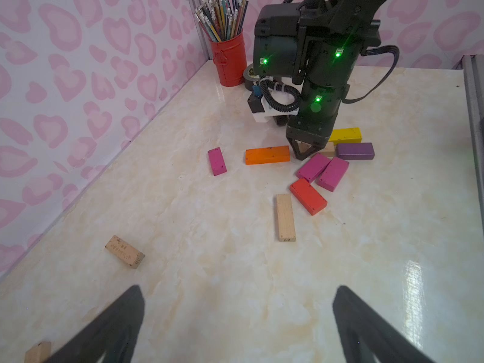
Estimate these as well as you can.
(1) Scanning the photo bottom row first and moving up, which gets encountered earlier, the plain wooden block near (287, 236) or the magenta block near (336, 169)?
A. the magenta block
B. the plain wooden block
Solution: B. the plain wooden block
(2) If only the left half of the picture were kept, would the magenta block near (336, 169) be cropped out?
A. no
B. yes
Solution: B. yes
